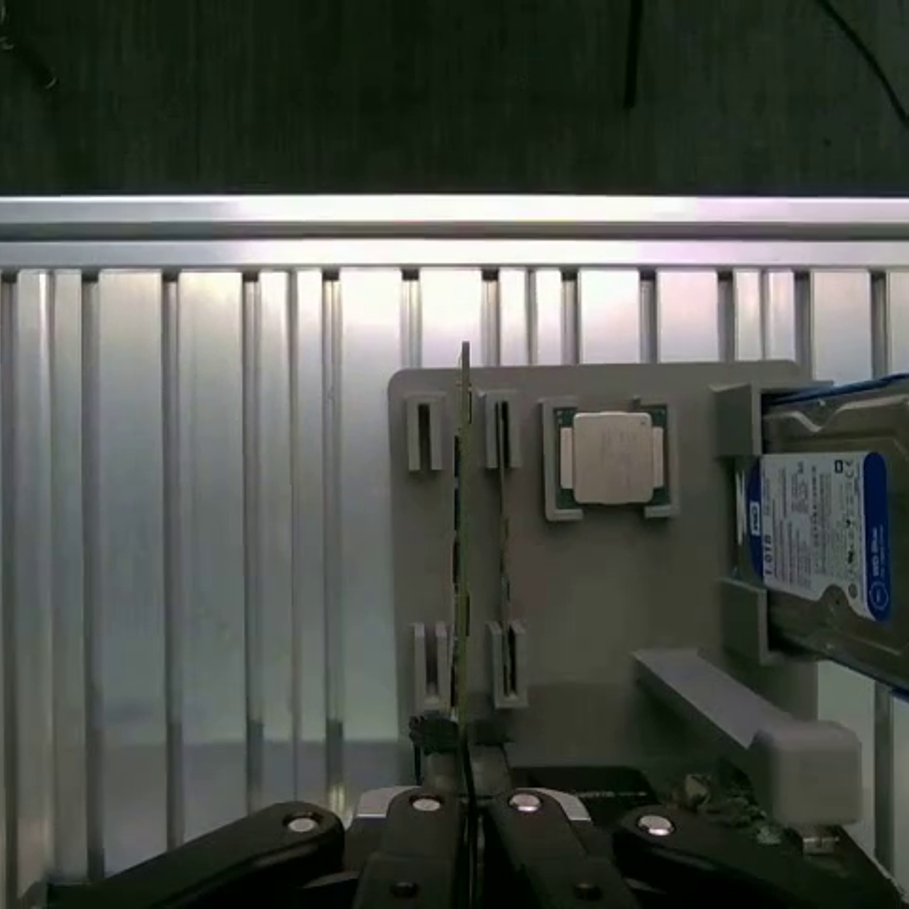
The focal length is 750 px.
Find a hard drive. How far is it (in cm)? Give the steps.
Location: (881, 544)
Opposite edges: (878, 384), (885, 681)
Apparent size = √((885 - 878)² + (681 - 384)²) = 297 px
Real size ≈ 10.2 cm
Depth = focal length × real size / apparent size = 750 × 10.2 / 297 = 25.8 cm
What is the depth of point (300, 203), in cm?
37.0
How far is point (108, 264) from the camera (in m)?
0.367
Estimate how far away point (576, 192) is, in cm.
123.2
